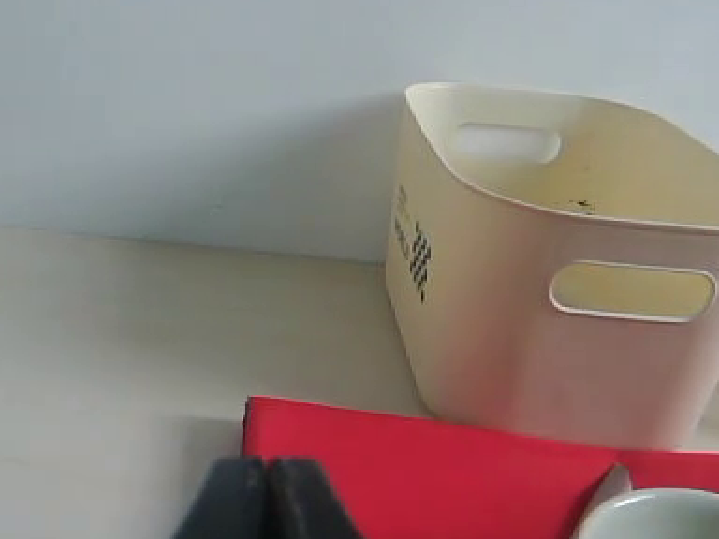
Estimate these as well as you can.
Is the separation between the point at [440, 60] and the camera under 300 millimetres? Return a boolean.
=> False
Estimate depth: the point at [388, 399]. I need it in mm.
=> 535 millimetres
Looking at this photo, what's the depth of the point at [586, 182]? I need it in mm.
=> 688 millimetres
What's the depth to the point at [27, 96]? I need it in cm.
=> 63.0 centimetres
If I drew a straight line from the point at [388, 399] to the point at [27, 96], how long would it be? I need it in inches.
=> 13.1 inches
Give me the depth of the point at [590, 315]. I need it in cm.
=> 47.0 centimetres
